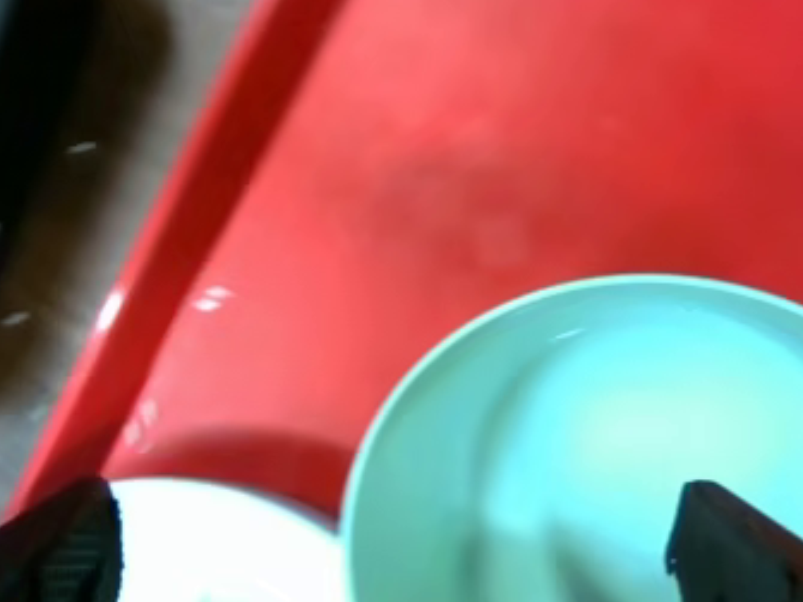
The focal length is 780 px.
Quick one: is the pale blue plate at column 667, row 461 leftward of the tool tip?
(1) No (2) Yes
1
What forward advance puts the fingertips level with the pale blue plate at column 667, row 461?
(1) 0.070 metres (2) 0.195 metres (3) 0.117 metres (4) 0.326 metres
1
